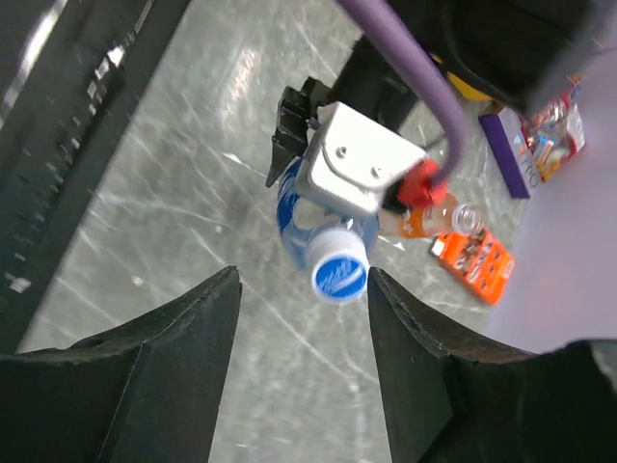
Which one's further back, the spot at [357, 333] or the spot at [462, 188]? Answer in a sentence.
It would be the spot at [462, 188].
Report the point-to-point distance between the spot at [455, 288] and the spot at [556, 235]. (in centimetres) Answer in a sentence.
I'd say 23.2 cm.
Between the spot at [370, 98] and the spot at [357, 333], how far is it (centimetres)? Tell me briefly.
Approximately 42.3 cm.
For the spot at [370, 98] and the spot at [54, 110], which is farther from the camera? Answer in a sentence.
My answer is the spot at [54, 110].
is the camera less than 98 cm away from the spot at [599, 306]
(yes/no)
Yes.
